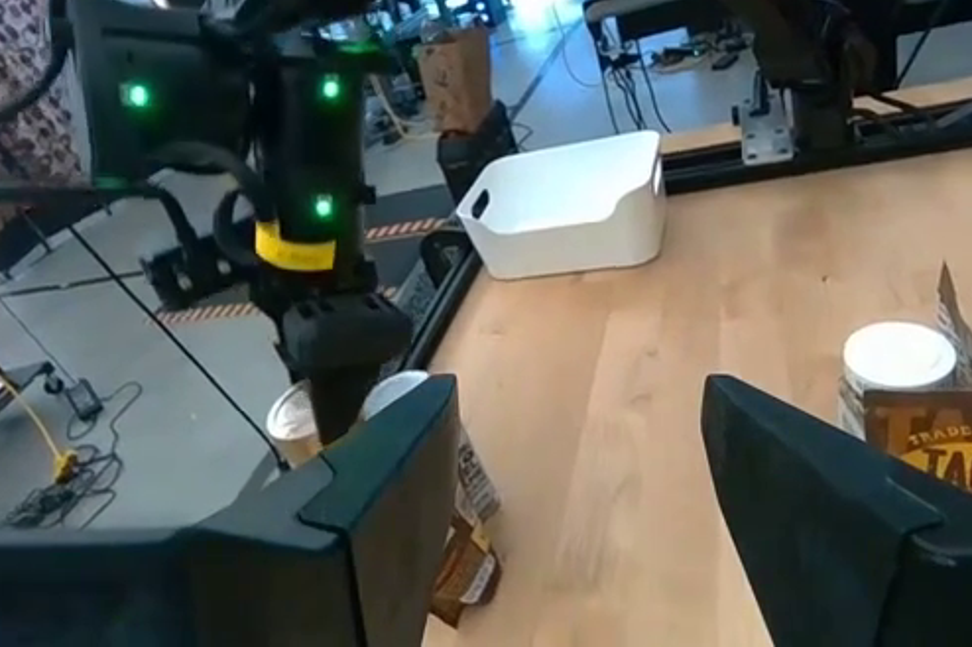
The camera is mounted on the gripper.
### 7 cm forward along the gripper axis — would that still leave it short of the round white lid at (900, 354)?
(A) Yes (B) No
(A) Yes

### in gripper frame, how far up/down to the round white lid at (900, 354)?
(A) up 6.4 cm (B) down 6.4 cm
(B) down 6.4 cm

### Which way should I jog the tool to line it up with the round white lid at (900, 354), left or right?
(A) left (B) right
(B) right

